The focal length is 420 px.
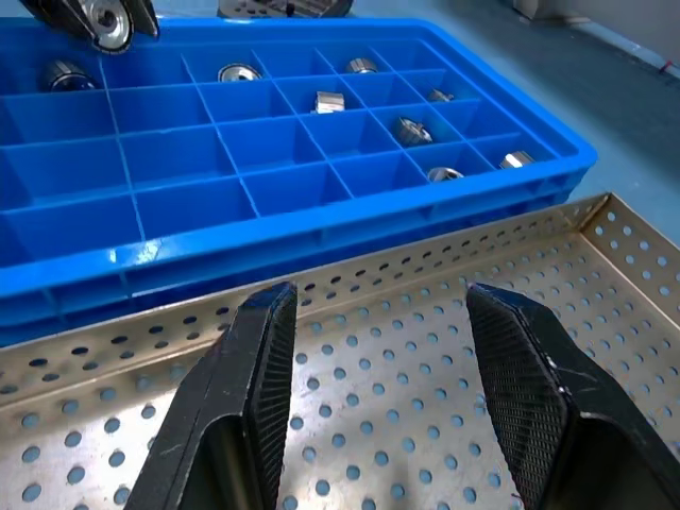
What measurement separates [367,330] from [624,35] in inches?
25.86

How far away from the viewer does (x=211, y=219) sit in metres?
0.245

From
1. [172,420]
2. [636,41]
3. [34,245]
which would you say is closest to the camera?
[172,420]

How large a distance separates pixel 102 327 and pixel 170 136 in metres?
0.132

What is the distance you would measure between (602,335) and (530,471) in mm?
229

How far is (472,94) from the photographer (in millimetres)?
362

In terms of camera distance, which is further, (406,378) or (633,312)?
(633,312)

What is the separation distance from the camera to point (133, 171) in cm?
25.0

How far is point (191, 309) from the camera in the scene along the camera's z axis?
179mm

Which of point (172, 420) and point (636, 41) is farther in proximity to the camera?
point (636, 41)

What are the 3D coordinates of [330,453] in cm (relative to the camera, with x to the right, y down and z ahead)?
(-0.2, 8.5, 18.3)

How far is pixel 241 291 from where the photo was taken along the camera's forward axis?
7.28 inches

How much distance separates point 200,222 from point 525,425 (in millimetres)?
209

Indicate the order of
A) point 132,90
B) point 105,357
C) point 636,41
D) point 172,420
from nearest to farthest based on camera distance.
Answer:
point 172,420
point 105,357
point 132,90
point 636,41

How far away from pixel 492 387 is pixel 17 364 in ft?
0.552

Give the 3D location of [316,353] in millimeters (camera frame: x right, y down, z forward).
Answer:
(-10, 48, 213)

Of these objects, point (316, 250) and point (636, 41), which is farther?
point (636, 41)

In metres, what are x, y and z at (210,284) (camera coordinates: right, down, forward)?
(-0.057, 0.012, 0.190)

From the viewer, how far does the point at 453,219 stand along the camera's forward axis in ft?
0.813

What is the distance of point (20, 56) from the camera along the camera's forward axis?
0.263m

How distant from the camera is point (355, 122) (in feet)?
1.005

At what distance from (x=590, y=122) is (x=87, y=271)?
49.4 centimetres

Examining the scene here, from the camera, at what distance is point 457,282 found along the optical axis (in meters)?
0.264
